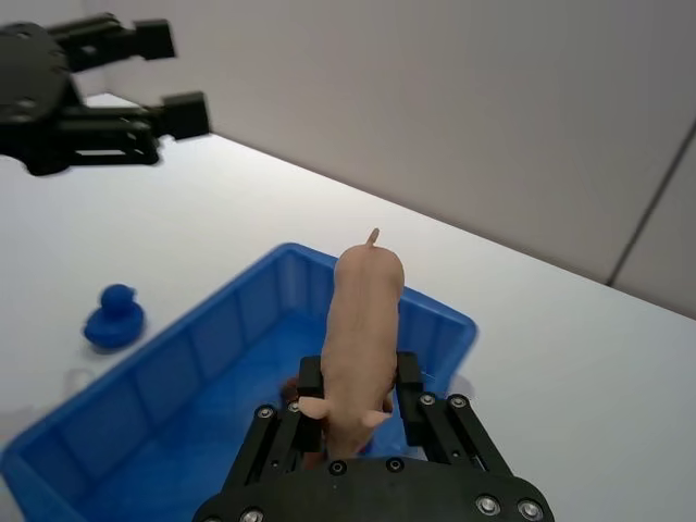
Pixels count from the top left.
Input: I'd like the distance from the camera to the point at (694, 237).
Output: 0.397 m
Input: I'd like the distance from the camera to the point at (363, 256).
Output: 0.173 m
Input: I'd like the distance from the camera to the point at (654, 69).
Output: 0.356 m
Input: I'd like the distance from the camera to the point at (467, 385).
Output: 0.349 m
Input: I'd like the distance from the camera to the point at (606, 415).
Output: 0.333 m
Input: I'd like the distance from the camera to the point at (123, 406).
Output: 0.270 m
